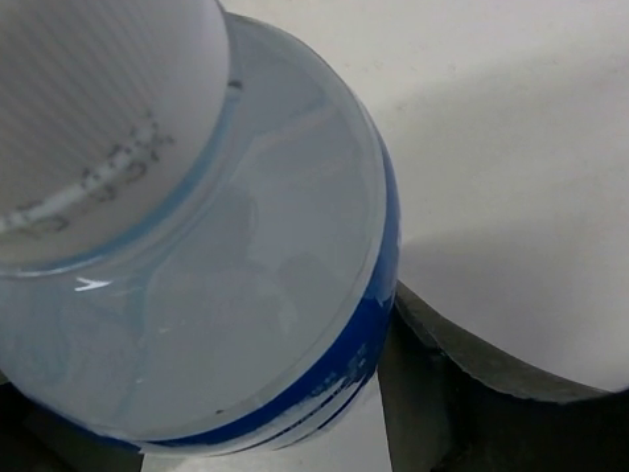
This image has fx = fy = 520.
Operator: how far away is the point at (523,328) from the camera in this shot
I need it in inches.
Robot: 8.3
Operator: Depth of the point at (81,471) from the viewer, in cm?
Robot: 8.9
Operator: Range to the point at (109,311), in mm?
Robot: 71
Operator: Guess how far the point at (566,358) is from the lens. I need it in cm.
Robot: 20.6
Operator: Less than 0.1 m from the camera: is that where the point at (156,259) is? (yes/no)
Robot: Yes
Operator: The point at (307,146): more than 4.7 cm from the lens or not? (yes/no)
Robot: Yes
